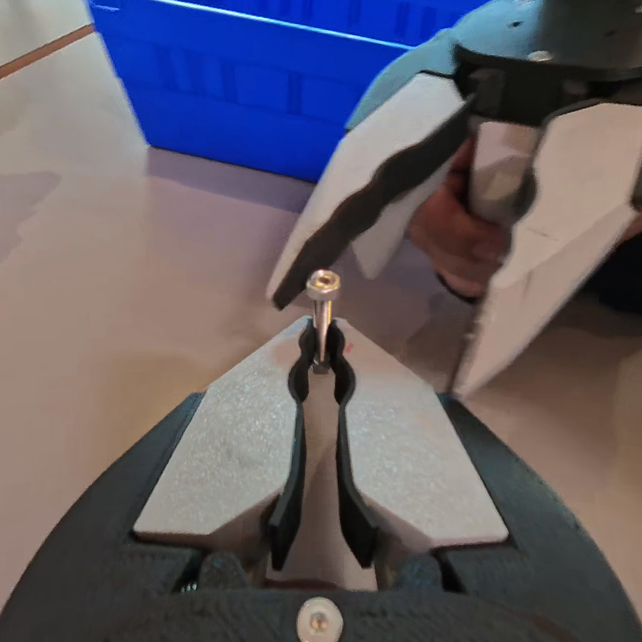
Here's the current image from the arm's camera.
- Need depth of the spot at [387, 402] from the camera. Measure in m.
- 0.091 m
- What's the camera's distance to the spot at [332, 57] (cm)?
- 24.8 cm
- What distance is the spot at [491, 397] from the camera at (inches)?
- 8.2 in
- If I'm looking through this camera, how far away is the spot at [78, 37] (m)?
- 0.480 m
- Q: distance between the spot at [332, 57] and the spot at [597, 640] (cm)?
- 28.5 cm
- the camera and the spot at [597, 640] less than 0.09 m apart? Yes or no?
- yes
